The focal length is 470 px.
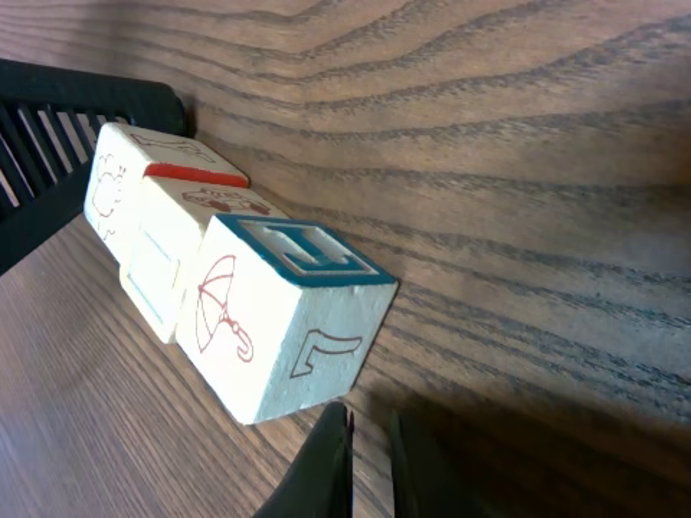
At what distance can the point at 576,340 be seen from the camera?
0.075 metres

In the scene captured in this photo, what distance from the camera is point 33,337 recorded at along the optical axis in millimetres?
276

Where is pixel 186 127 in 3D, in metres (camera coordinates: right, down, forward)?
(-0.052, -0.043, 0.158)

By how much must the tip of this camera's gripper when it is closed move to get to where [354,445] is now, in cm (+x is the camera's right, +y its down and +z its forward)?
(-0.6, 0.9, 1.4)

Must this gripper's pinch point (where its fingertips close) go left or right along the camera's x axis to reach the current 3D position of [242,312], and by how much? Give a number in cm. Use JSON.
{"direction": "left", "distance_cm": 2.7}

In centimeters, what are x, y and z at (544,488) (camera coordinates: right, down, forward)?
(3.5, 4.0, 7.8)

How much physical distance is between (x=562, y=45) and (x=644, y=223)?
0.111 feet

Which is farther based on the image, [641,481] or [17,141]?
[17,141]

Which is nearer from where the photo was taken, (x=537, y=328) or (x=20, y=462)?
(x=537, y=328)

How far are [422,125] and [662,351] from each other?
0.199ft

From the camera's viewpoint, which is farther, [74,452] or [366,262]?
[74,452]

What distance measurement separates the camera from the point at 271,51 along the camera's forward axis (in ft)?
0.431

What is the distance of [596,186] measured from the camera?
73mm

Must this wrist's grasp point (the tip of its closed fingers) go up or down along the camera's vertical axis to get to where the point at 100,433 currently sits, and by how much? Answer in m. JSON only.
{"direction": "down", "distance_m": 0.041}

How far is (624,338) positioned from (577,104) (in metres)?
0.039

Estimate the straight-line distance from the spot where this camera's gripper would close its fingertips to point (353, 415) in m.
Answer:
0.015

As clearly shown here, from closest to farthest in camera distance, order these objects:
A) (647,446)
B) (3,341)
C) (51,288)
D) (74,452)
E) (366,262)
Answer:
(647,446) → (366,262) → (74,452) → (51,288) → (3,341)

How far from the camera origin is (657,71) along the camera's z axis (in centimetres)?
6.7

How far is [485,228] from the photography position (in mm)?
86

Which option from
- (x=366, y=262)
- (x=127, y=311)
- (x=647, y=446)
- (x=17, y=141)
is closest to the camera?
(x=647, y=446)

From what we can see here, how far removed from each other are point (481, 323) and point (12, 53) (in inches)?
14.11

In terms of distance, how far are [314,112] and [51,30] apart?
22.2 cm

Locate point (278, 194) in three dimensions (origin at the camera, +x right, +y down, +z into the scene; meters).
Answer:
(-0.018, -0.017, 0.128)

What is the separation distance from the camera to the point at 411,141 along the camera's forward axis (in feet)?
0.322

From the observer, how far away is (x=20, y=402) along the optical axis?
292mm

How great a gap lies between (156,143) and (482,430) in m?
0.109

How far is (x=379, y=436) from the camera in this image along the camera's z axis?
0.104 metres
